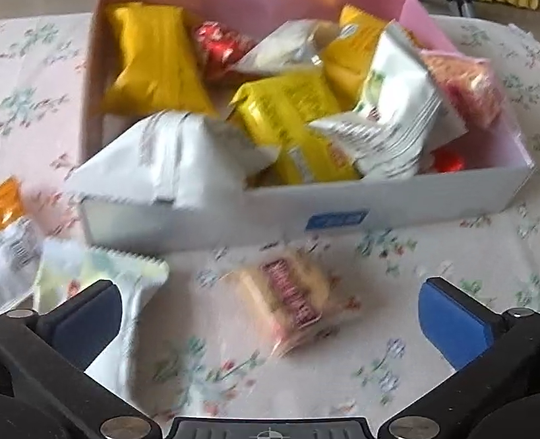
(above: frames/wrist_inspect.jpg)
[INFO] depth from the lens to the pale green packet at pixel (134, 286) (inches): 9.0
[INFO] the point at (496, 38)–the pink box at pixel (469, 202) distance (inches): 10.4
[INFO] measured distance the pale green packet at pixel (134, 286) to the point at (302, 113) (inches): 5.2
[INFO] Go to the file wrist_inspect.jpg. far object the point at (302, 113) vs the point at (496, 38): point at (496, 38)
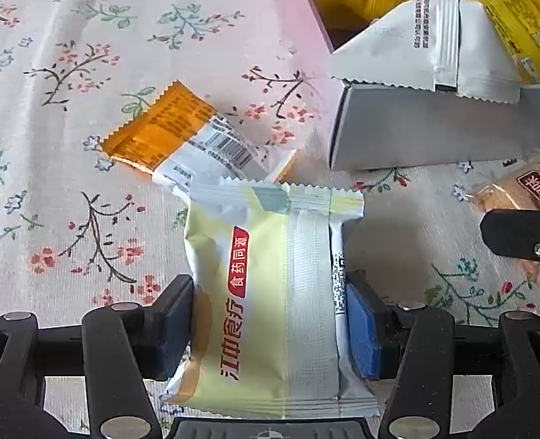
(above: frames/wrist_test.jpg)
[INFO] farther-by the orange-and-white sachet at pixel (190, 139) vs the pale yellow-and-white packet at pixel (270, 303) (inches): 2.4
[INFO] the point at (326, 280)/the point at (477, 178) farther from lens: point at (477, 178)
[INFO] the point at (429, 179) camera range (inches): 8.2
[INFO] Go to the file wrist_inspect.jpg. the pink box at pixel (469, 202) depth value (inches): 11.0
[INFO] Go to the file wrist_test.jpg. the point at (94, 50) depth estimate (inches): 10.1
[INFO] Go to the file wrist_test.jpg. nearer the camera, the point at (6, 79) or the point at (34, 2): point at (6, 79)
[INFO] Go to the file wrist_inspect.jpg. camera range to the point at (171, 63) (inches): 11.0
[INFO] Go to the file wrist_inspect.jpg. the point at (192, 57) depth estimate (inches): 11.4
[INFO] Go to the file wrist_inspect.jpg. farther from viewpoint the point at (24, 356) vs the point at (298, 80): point at (298, 80)
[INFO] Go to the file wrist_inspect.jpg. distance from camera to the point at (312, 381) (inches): 8.8
